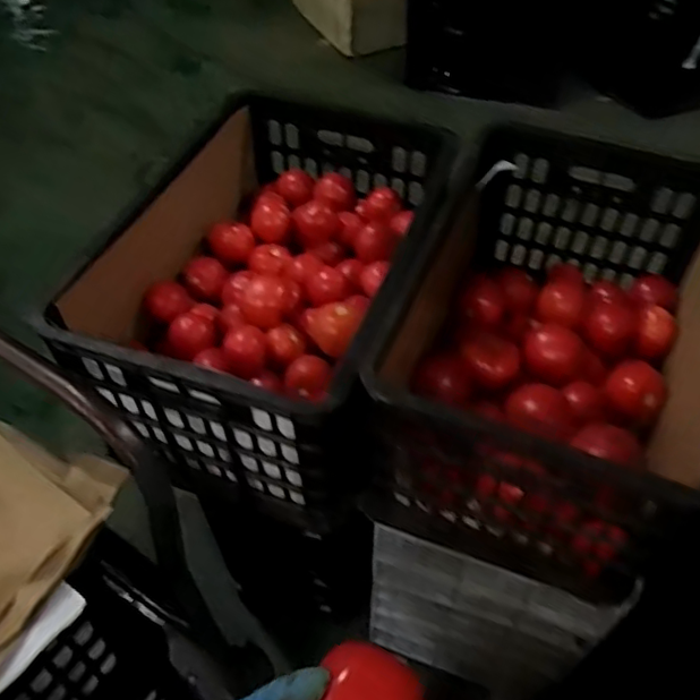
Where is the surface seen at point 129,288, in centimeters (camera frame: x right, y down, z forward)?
(-25.9, -7.3, 78.5)

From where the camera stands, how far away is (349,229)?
0.898 metres

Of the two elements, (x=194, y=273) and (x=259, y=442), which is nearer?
(x=259, y=442)

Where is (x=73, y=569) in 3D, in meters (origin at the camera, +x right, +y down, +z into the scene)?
(-0.253, 0.201, 0.613)

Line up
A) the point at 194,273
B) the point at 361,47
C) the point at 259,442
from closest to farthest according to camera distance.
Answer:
1. the point at 259,442
2. the point at 194,273
3. the point at 361,47

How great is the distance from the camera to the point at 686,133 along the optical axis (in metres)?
1.969

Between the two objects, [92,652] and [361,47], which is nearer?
[92,652]

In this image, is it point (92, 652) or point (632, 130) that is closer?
point (92, 652)

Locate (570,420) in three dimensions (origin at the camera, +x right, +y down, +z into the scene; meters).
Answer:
(0.251, 0.081, 0.738)

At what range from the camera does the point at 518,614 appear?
35.57 inches

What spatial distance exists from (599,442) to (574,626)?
0.974 ft

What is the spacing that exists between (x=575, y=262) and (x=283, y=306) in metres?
0.462

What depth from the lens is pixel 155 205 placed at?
77.3 centimetres

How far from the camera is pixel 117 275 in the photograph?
0.751 meters

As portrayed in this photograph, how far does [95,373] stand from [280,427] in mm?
213

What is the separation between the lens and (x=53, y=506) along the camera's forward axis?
0.643 meters

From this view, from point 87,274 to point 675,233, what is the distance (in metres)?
0.738

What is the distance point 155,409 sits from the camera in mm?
707

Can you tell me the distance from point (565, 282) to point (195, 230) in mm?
505

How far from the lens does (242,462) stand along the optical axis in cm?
73.1

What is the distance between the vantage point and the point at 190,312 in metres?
0.826

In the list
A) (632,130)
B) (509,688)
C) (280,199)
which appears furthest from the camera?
(632,130)

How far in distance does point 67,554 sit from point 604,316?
2.216 ft
